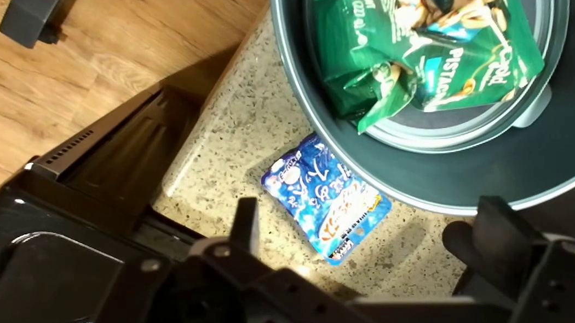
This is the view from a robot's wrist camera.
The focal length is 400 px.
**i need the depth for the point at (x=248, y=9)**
111.9 centimetres.

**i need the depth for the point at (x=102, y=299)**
30.6 centimetres.

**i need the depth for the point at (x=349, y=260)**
40.8 centimetres.

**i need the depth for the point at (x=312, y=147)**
36.2 centimetres.

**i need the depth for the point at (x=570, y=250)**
11.5 centimetres.

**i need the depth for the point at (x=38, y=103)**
110.4 centimetres.

